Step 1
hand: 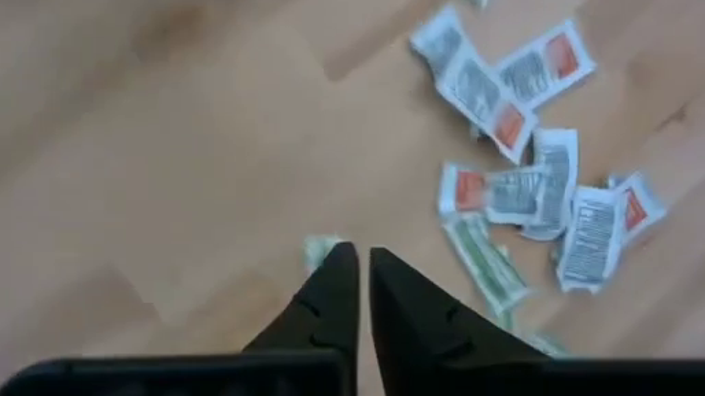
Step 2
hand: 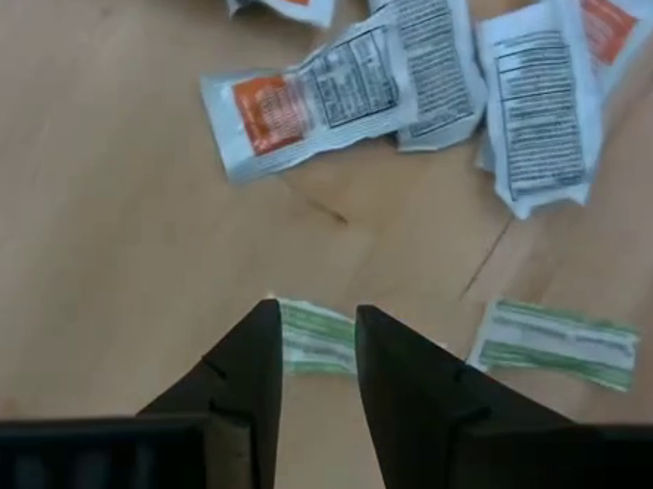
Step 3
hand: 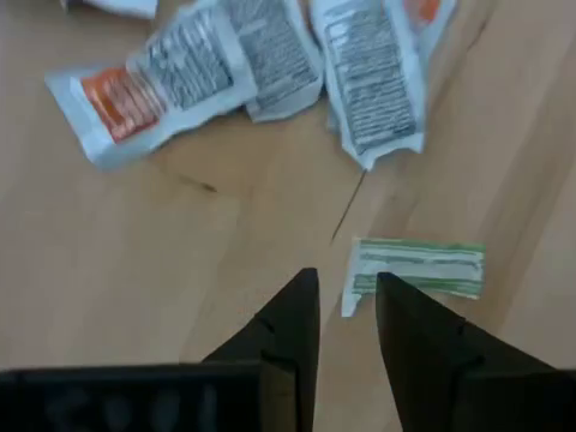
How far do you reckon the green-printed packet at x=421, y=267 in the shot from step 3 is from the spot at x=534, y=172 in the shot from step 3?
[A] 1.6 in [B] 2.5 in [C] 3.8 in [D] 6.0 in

[B] 2.5 in

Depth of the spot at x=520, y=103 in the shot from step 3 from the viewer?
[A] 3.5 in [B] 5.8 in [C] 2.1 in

[B] 5.8 in

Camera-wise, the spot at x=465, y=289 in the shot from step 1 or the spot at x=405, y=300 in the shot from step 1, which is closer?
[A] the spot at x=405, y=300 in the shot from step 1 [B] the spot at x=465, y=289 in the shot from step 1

[A] the spot at x=405, y=300 in the shot from step 1

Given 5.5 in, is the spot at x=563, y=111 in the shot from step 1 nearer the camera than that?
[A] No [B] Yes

[A] No

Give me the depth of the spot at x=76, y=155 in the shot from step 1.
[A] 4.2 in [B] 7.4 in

[B] 7.4 in

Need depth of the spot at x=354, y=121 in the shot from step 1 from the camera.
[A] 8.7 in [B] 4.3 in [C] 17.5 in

[A] 8.7 in

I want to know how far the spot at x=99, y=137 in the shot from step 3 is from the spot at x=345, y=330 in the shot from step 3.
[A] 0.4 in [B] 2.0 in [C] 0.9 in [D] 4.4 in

[D] 4.4 in

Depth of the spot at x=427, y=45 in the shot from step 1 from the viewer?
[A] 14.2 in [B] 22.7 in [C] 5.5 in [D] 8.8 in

[D] 8.8 in

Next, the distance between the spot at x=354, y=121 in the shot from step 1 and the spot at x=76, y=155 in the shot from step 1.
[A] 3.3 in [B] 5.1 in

[B] 5.1 in

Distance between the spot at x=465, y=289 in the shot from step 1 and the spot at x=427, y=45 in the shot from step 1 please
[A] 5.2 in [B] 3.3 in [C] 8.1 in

[A] 5.2 in

